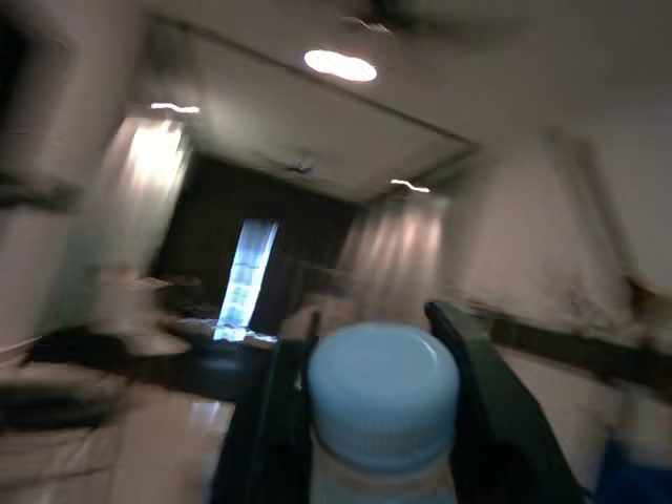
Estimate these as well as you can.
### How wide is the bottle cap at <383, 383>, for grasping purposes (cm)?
2.6 cm

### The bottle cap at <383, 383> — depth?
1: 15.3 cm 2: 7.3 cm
2

